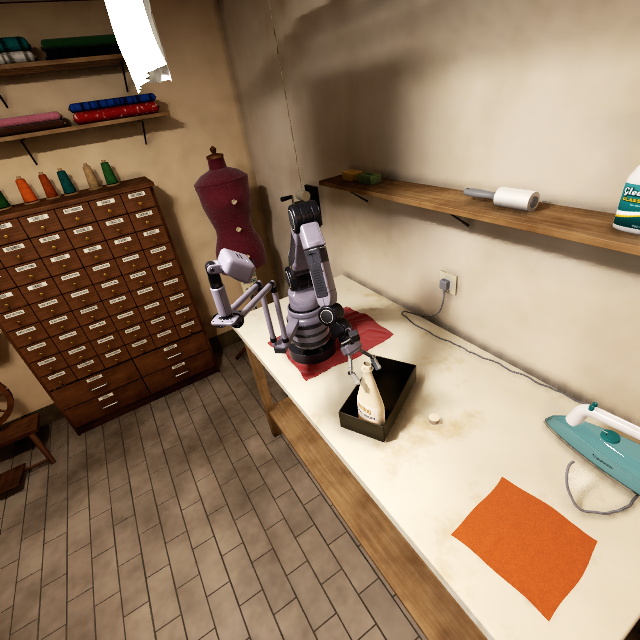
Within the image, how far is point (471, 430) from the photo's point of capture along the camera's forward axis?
3.565ft

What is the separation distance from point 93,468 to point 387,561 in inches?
73.11

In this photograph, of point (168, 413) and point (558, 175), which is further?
point (168, 413)

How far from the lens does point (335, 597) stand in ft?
4.913

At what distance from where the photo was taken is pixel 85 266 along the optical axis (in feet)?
6.850

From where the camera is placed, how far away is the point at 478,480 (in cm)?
95.3

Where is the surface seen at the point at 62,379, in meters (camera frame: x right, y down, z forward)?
(-1.612, 0.372, 2.266)

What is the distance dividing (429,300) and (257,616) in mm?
1491

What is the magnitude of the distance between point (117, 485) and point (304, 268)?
1815 mm

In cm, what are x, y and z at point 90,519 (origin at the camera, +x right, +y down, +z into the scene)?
(-123.3, 107.2, 194.5)

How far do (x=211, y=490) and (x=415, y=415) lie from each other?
1.380 m

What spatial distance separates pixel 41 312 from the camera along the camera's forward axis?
6.773 ft

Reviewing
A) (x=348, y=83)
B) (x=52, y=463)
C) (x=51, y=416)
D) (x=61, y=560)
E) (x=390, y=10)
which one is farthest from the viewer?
(x=51, y=416)

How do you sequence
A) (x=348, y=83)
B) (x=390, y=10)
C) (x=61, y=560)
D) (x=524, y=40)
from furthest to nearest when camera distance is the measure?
(x=61, y=560)
(x=348, y=83)
(x=390, y=10)
(x=524, y=40)

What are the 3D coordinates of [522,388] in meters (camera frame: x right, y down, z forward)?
(0.670, 0.227, 1.198)

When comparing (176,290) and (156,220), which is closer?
(156,220)

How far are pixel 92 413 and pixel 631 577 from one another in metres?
2.772

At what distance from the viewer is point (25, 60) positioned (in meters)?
1.725

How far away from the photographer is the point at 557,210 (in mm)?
944

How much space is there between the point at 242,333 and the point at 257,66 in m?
1.552

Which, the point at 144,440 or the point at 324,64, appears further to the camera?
the point at 144,440

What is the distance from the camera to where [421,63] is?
1170 millimetres

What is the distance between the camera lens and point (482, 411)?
1.140 m
